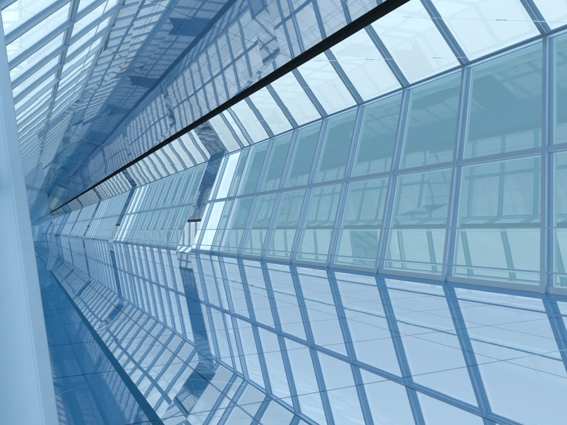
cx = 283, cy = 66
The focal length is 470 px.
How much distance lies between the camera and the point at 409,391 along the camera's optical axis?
8.77ft

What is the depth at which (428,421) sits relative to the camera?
2.25 metres

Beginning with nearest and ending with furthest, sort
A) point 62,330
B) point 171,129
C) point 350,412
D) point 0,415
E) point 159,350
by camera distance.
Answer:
1. point 0,415
2. point 350,412
3. point 159,350
4. point 62,330
5. point 171,129

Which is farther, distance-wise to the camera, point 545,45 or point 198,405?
point 545,45

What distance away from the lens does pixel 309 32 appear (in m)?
6.89

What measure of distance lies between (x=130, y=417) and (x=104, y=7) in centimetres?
603

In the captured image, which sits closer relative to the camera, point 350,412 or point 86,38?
point 350,412

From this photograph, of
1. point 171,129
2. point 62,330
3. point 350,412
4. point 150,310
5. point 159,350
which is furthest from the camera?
point 171,129

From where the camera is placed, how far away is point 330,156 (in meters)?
42.3

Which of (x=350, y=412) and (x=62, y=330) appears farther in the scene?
(x=62, y=330)

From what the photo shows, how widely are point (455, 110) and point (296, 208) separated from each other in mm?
22556

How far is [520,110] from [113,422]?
57262 mm

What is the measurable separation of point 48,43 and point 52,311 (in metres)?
5.36

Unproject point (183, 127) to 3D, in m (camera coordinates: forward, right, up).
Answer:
(12.94, -2.78, -1.67)

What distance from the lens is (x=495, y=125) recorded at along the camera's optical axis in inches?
2021

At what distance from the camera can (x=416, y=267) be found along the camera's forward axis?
4229 centimetres

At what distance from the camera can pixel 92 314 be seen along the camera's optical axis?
5.08 metres

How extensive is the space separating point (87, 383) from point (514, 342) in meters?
3.28

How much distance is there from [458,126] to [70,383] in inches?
349

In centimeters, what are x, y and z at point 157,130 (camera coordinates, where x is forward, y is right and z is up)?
(1386, -372, -190)

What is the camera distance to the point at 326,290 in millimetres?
7218

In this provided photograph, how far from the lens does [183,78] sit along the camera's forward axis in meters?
9.53

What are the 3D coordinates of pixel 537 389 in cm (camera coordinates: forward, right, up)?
(272, 147, -187)
